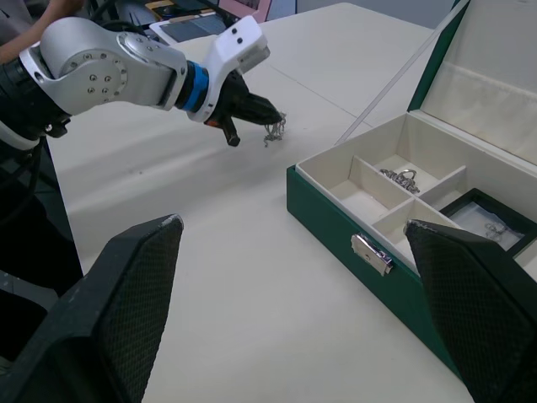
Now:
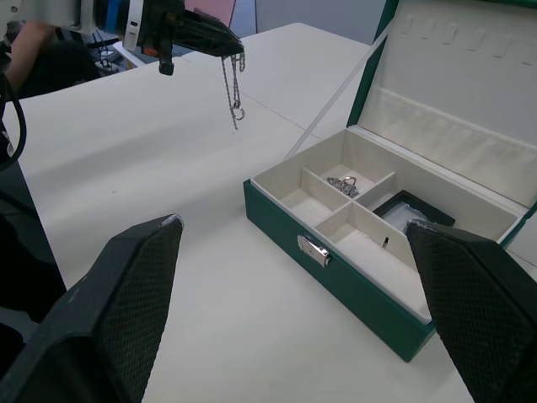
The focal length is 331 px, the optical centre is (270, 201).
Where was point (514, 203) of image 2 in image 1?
out of view
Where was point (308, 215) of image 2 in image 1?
[362, 211]
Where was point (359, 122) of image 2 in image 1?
[422, 107]
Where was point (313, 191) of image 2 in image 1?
[364, 184]
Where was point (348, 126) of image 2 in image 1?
[409, 110]
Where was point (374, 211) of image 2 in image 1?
[441, 211]
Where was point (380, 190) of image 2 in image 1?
[446, 187]
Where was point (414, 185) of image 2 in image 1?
[489, 184]
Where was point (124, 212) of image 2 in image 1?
[151, 196]
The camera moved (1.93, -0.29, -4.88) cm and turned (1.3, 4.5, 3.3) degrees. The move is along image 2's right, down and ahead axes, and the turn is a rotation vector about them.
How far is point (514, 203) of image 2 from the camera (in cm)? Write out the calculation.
In image 1: out of view, so can't triangulate
Depth ≈ 32.0 cm
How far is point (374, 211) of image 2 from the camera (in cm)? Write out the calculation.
In image 1: (441, 211)
Lens distortion: small
Without the rotation = (441, 211) rotated by (-1.3, -4.5, -3.3) degrees = (410, 209)
Parallax in x = 410 - 374 = 36 px
Pixels from centre = 410 - 270 = 140 px
Depth = (focal length × move right - pixels from centre × move ahead) / parallax = (331 × 1.93 - 140 × (-4.88)) / 36 = (638.83 - (-683.2)) / 36 = 1322.03 / 36 = 36.7 cm
